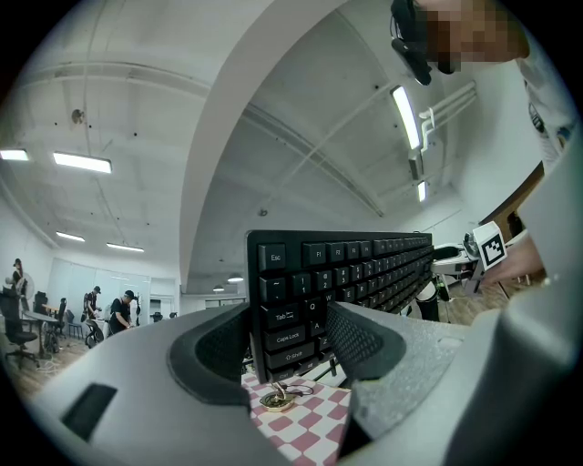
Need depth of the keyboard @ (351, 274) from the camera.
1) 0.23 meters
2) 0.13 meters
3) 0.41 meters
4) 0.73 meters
2
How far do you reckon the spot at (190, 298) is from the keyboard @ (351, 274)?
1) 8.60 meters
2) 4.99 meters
1
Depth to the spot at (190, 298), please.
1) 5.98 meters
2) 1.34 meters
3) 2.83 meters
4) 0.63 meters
1
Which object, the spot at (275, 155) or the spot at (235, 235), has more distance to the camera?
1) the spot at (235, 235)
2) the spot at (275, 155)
1
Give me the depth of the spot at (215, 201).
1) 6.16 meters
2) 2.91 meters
2
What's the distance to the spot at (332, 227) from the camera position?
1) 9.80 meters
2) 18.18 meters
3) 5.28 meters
3
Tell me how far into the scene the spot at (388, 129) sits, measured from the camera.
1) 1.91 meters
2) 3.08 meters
1
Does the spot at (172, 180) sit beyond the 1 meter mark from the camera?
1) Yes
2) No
1
